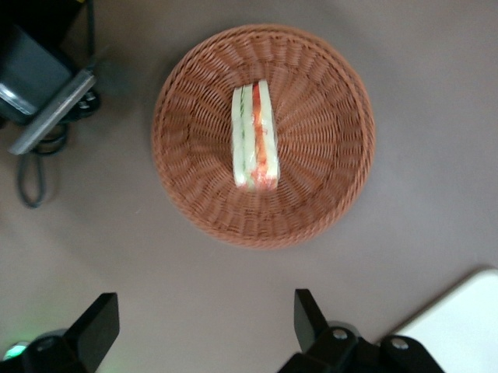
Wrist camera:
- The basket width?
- 29.8 centimetres
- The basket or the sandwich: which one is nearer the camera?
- the sandwich
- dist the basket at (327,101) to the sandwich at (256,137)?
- 13.1 centimetres
